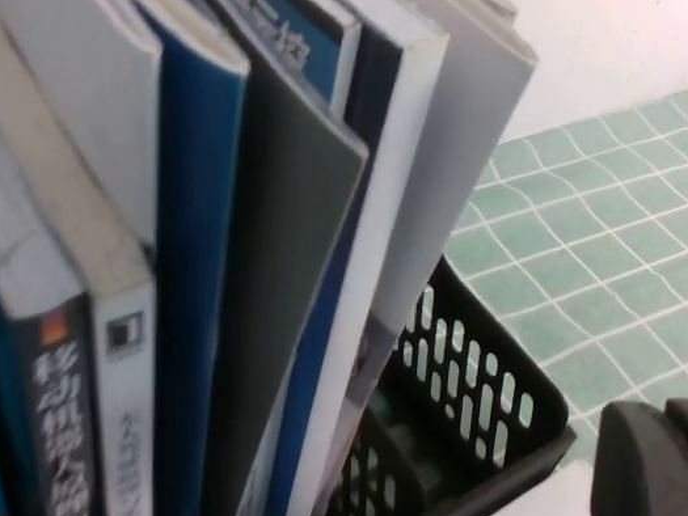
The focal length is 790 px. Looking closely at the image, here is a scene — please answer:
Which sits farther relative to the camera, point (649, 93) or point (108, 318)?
point (649, 93)

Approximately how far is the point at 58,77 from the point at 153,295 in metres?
0.061

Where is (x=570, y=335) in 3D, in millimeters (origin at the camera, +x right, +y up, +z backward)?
(163, -56, -574)

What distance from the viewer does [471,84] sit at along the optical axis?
17.6 cm

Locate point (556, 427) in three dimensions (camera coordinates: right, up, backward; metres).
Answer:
(0.101, -0.081, -0.379)

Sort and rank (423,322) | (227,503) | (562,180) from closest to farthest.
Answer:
(227,503), (423,322), (562,180)

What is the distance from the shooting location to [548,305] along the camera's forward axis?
59.3 cm

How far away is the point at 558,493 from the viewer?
1.299ft

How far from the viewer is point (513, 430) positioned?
40.0cm

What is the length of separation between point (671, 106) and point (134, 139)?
0.825m

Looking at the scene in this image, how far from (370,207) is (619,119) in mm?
715

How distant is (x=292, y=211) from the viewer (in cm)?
16.2

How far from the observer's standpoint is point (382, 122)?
165 millimetres

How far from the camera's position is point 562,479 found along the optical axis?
0.402m

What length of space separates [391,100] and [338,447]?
15.5 cm

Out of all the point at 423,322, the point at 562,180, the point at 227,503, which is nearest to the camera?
the point at 227,503

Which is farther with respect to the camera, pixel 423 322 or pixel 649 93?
pixel 649 93

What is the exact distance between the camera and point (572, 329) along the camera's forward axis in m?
0.579

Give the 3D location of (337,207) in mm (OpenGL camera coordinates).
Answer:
(-1, 10, -154)

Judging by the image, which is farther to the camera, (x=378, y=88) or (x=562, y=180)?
(x=562, y=180)

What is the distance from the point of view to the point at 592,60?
27.87 inches

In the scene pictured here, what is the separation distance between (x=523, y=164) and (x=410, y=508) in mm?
441

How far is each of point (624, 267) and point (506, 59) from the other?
1.698ft
